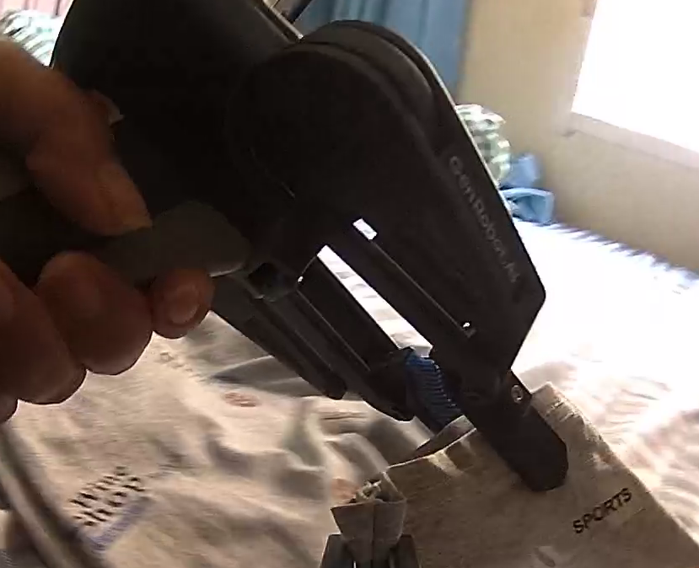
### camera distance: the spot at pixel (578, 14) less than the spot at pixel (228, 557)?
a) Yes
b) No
b) No

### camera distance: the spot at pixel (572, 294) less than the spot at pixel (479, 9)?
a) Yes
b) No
a) Yes

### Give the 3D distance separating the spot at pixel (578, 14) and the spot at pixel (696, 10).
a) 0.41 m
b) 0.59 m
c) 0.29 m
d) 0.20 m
c) 0.29 m

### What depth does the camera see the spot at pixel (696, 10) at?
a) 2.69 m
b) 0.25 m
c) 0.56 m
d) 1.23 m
d) 1.23 m

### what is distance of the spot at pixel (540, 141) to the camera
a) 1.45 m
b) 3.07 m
a) 1.45 m

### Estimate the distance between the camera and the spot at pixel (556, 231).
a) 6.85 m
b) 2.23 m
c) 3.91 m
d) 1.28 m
d) 1.28 m

